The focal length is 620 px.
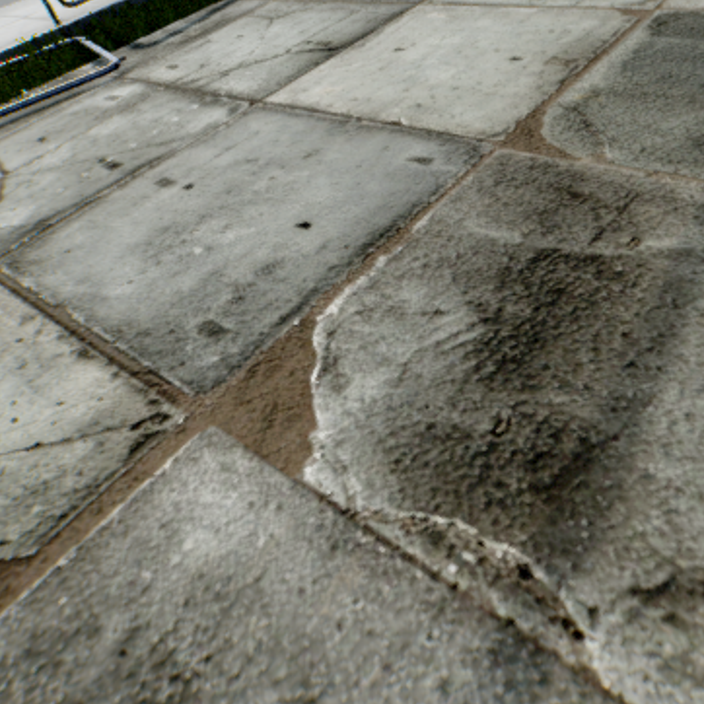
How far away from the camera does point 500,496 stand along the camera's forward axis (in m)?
1.76

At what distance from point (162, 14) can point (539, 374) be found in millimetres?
7242

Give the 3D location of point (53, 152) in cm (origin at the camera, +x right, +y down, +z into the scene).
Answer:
(-212, -146, 470)

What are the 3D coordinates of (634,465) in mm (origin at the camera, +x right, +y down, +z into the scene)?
(794, 317, 1685)

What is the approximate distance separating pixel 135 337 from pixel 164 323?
0.42ft

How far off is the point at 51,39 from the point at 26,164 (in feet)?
11.6

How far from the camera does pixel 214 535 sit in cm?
198

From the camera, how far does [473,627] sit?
5.09 feet

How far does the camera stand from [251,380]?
7.87 ft

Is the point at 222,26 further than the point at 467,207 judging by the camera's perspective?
Yes

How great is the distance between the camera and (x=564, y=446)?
180cm

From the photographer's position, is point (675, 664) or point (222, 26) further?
point (222, 26)

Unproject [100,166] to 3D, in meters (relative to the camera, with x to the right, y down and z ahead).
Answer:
(-1.64, -1.25, 4.28)

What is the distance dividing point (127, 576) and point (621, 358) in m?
1.63

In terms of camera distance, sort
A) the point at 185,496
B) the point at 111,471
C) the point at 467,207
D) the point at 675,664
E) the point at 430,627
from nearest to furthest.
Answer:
the point at 675,664, the point at 430,627, the point at 185,496, the point at 111,471, the point at 467,207

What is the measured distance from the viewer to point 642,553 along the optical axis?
5.01ft

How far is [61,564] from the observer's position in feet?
6.83

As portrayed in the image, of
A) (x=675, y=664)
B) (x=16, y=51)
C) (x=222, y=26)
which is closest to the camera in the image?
(x=675, y=664)

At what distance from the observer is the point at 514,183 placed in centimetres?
280

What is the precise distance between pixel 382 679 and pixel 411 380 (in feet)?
3.00

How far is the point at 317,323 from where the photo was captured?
2510 mm

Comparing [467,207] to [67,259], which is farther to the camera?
[67,259]

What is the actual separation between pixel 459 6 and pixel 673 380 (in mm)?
4159
